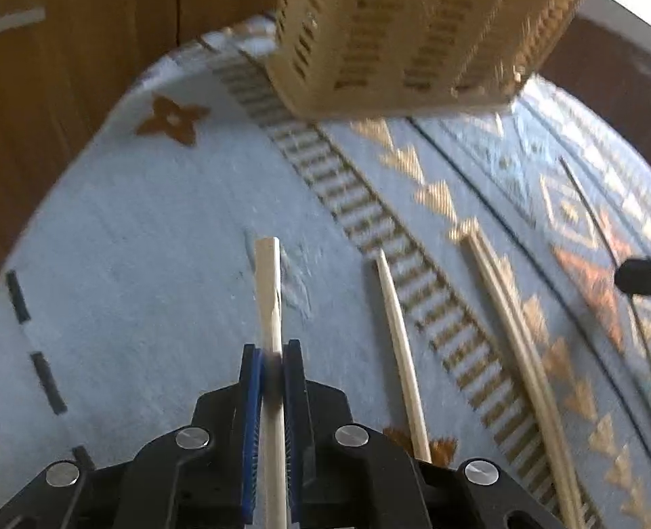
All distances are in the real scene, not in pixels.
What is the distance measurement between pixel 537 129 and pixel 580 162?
0.150 ft

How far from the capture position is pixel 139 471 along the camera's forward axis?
0.064 m

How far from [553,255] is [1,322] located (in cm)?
28.3

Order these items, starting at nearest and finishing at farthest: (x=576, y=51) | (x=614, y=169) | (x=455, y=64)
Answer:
1. (x=455, y=64)
2. (x=614, y=169)
3. (x=576, y=51)

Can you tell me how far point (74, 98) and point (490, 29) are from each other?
324 mm

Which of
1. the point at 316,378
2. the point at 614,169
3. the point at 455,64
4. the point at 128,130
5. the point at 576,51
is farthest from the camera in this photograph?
the point at 576,51

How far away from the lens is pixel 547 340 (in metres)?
0.193

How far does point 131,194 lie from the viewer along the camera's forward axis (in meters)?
0.174

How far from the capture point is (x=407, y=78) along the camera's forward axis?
217mm

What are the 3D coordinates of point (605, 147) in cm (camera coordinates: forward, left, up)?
(31.1, -26.2, 10.4)

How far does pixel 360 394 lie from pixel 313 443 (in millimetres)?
82

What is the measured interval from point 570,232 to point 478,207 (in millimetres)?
76

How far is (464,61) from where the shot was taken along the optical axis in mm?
216

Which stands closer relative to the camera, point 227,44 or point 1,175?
point 227,44

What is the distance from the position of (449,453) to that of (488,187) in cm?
15.2

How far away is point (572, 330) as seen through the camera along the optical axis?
201 millimetres

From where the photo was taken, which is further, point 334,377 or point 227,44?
point 227,44

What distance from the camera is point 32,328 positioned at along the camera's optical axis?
13.5 centimetres

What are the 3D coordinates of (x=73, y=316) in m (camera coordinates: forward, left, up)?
(0.142, 0.098, -0.021)

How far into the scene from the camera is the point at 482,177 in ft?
0.774

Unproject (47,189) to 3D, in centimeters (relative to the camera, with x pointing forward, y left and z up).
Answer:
(35.9, 28.6, 7.8)

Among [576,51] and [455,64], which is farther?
[576,51]

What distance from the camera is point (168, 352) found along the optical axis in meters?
0.147
